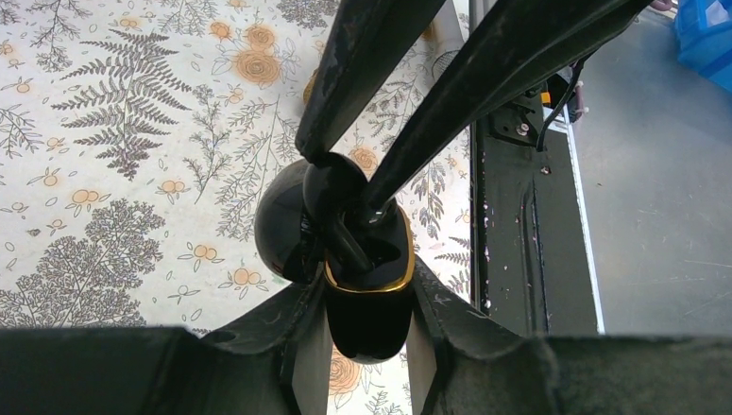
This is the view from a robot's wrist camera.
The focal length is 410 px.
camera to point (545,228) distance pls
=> Roughly 41.8cm from the viewpoint.
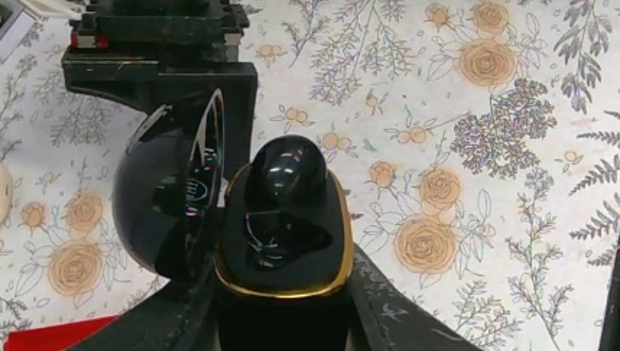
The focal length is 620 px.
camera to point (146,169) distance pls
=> Roughly 9.8cm from the viewpoint.
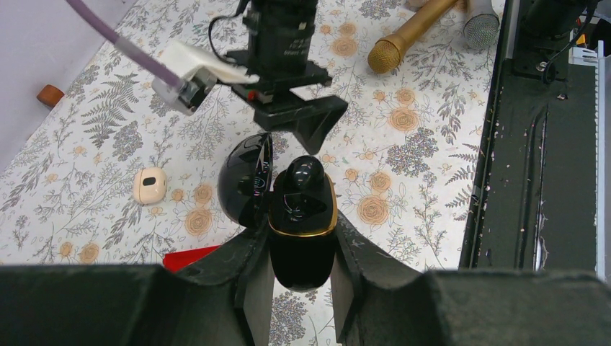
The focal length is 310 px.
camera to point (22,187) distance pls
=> Roughly 48.8cm from the viewpoint.
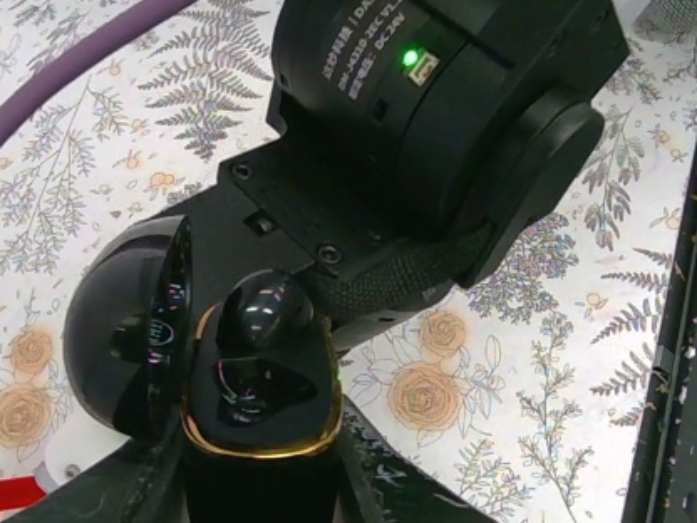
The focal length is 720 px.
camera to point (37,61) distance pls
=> Roughly 53.9cm from the viewpoint.
